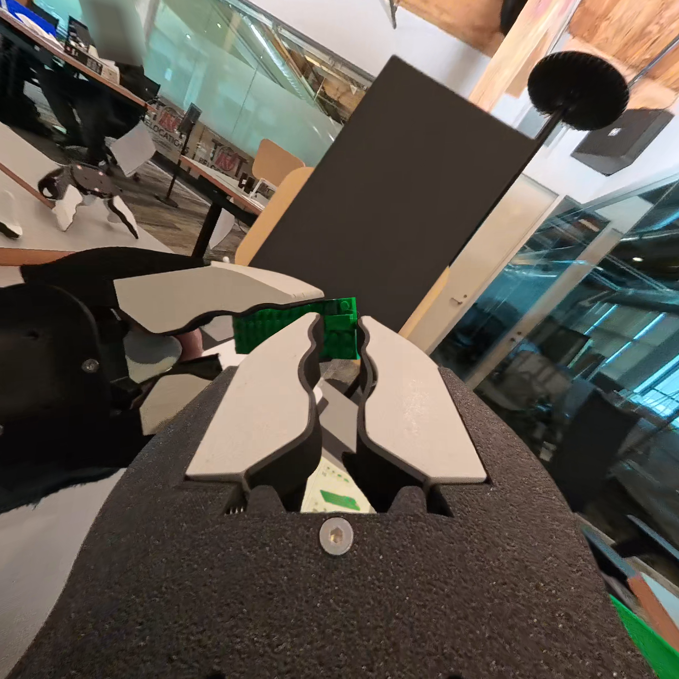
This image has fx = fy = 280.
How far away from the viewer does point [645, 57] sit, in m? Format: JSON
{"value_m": 2.499}
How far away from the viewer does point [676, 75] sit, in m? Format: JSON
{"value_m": 2.461}
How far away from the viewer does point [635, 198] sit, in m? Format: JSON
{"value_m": 2.713}
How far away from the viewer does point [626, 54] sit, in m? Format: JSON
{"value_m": 2.565}
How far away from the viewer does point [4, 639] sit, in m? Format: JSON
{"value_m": 0.190}
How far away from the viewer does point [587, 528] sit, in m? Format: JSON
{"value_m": 0.769}
